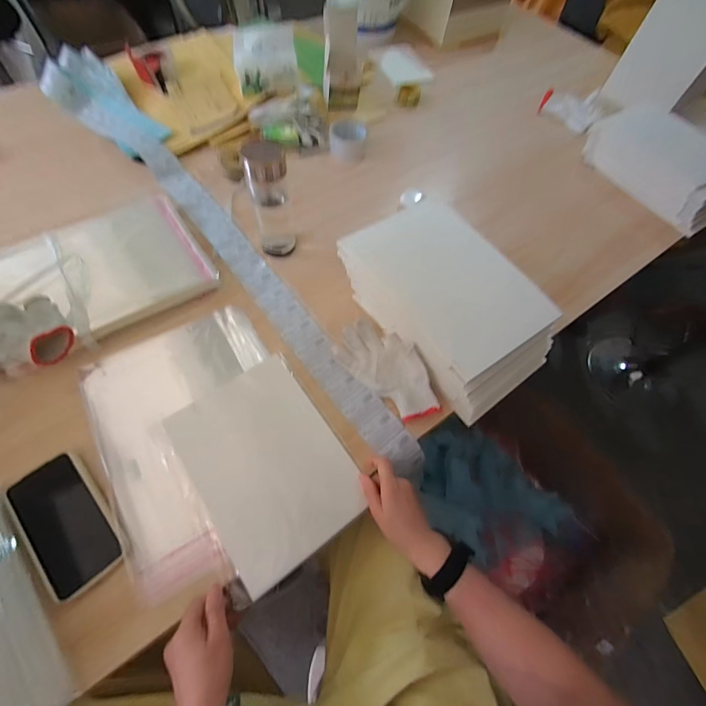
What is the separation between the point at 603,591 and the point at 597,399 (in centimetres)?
86.6

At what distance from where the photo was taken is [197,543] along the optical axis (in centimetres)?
42.8

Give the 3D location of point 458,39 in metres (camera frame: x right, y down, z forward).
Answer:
(0.342, -1.014, 1.111)

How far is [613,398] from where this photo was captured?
1442mm

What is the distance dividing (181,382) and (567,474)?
1010 mm

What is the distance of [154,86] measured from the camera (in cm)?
83.2

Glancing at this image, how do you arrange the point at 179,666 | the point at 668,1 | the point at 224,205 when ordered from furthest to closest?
the point at 668,1 → the point at 224,205 → the point at 179,666

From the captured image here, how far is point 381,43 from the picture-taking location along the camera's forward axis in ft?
3.49

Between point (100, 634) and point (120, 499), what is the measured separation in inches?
5.42

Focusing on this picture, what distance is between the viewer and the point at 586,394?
4.944ft

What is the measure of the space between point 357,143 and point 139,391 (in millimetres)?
694

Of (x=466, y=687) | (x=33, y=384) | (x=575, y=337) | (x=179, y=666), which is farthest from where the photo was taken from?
(x=575, y=337)

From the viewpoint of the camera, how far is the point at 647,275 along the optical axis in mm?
1287

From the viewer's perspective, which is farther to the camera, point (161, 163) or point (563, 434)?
point (563, 434)

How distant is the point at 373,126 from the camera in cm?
85.6

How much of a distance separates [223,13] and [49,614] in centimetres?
159.0

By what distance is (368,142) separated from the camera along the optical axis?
83.0 cm

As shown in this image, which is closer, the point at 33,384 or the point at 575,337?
the point at 33,384

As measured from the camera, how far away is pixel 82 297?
0.55m

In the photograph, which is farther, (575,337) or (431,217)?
(575,337)

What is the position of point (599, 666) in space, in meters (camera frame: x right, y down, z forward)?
(0.496, 0.631, 0.690)

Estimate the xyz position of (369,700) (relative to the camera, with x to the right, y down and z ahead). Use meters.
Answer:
(0.019, 0.392, 0.387)

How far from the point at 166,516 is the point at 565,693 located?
1.515ft
